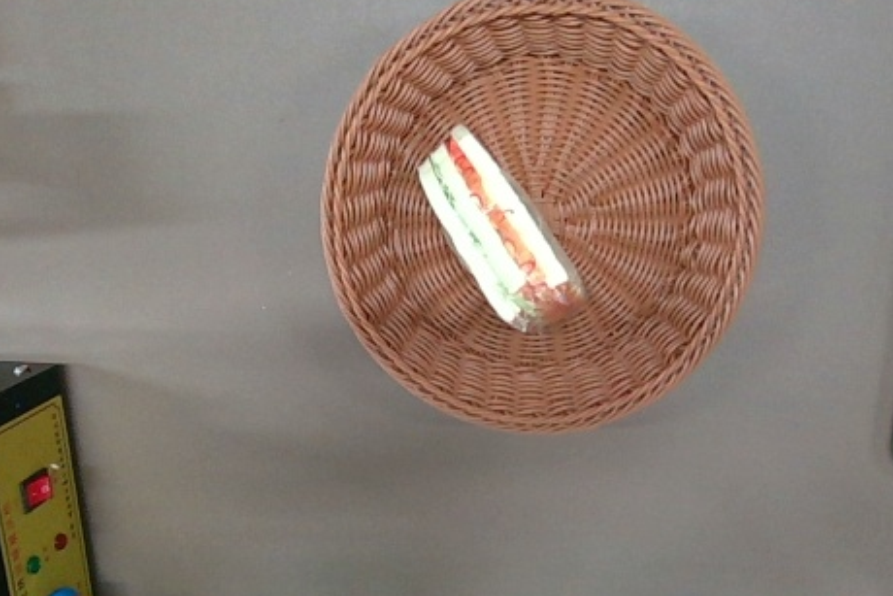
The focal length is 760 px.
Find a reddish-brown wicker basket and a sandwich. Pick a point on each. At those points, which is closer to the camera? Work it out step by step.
Reddish-brown wicker basket: at (666, 319), depth ~ 54.7 cm
Sandwich: at (497, 228), depth ~ 46.2 cm
Compare the depths: 46.2 < 54.7
Closer to the camera: sandwich
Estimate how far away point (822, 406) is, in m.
0.584
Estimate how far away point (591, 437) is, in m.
0.603
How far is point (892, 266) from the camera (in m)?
0.549
